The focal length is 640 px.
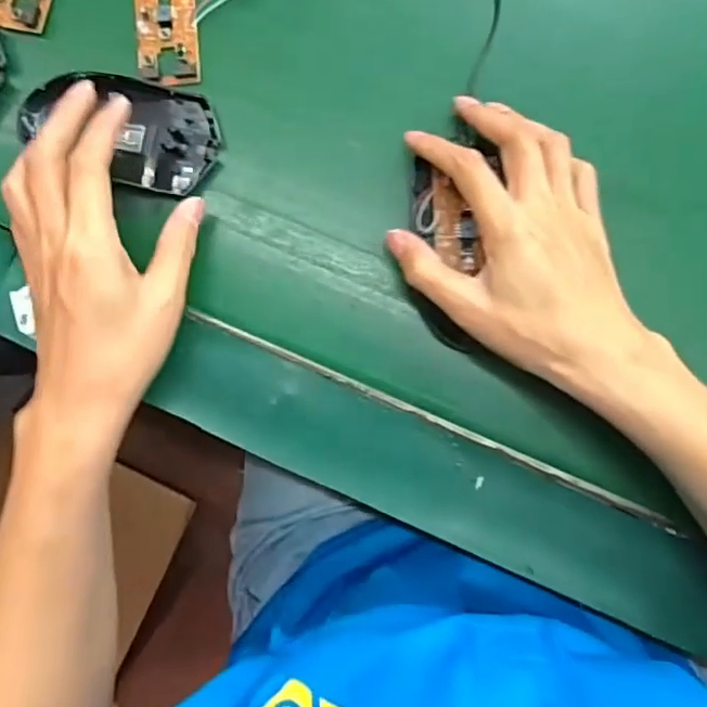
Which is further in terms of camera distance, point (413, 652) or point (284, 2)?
point (284, 2)

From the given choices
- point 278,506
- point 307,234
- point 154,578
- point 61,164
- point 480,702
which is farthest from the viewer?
point 154,578

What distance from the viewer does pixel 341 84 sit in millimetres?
372

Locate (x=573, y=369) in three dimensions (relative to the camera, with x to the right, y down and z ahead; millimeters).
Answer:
(101, 4, 302)

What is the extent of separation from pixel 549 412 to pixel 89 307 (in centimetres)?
24.8

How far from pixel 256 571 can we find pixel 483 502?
0.813 feet

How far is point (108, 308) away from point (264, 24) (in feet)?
0.670

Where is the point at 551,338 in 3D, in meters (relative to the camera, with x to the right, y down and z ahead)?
(0.092, -0.010, 0.302)

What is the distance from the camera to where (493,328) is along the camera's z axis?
0.311 m

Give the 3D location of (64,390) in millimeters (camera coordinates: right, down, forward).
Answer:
(-132, 14, 292)

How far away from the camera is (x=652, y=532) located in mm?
349

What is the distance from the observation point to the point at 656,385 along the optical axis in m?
0.304

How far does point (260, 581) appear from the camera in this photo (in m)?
0.528

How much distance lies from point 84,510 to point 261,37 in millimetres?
280

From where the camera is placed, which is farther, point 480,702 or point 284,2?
point 284,2

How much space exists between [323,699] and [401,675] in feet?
0.093

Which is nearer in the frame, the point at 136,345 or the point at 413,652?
the point at 413,652

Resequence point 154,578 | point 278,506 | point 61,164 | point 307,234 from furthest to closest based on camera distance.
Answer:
point 154,578 → point 278,506 → point 307,234 → point 61,164

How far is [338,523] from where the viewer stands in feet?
1.678

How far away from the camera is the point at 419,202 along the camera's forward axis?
35.5 cm

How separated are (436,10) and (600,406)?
24.8 centimetres

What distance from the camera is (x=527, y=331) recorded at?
30.4 cm

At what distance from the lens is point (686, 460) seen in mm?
300
